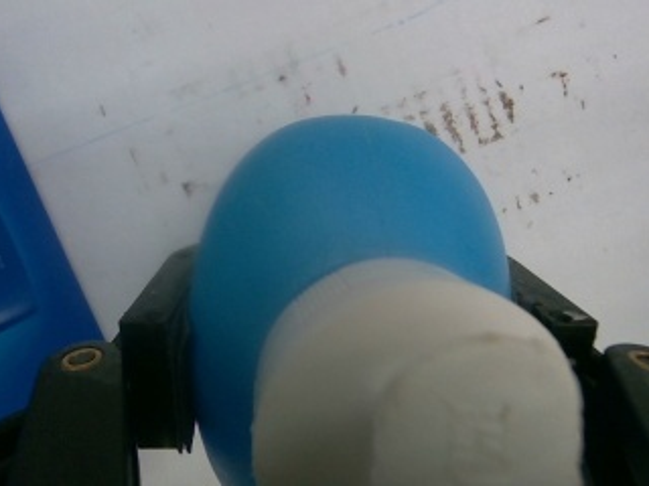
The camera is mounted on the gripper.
The range from the camera to point <595, 114> is 26 centimetres.
The range from the camera to point <7, 179> is 19 centimetres.
The range from the camera to point <65, 39> is 21 centimetres.
The range from the camera to point <86, 169> is 22 centimetres.
